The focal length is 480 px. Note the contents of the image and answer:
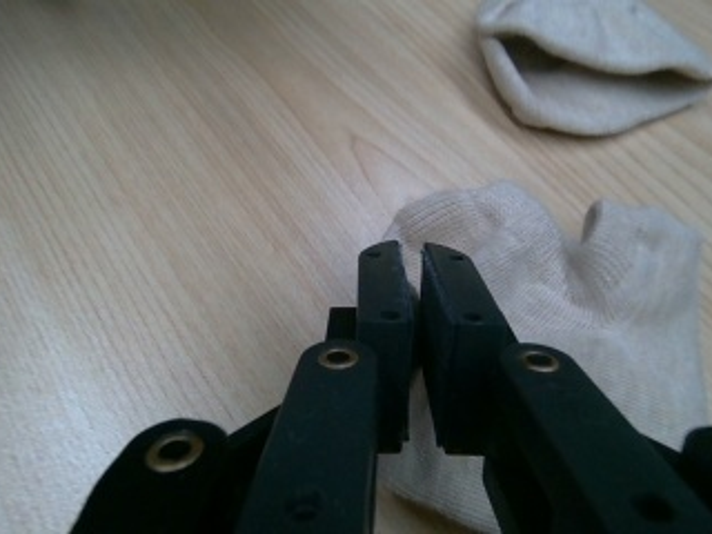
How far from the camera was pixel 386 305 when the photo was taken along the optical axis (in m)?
0.08

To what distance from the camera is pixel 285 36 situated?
189mm

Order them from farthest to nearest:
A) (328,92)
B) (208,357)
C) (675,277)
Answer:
(328,92), (208,357), (675,277)

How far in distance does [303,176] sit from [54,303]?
78 millimetres

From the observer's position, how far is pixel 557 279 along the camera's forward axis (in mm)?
104

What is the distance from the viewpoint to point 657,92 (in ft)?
0.59

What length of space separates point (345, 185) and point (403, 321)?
8.6 centimetres

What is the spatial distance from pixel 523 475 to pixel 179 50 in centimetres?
18.1

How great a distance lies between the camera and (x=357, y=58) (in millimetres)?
185

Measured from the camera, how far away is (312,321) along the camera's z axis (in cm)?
13.0

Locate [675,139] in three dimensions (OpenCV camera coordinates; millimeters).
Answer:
(120, -48, 178)

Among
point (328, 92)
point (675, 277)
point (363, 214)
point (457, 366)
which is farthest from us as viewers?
point (328, 92)

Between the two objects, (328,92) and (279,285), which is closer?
(279,285)

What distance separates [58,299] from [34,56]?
99 millimetres

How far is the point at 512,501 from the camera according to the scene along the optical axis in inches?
2.52

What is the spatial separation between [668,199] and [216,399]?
0.16 m

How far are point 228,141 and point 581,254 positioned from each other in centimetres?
11.4

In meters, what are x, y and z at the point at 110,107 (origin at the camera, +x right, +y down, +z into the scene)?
(-0.082, -0.053, 0.162)

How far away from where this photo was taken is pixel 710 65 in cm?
17.5

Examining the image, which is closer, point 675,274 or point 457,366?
point 457,366

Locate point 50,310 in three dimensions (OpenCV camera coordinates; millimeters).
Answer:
(-79, 11, 126)

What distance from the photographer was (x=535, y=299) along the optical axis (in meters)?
0.10

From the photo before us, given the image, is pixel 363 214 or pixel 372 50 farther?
pixel 372 50
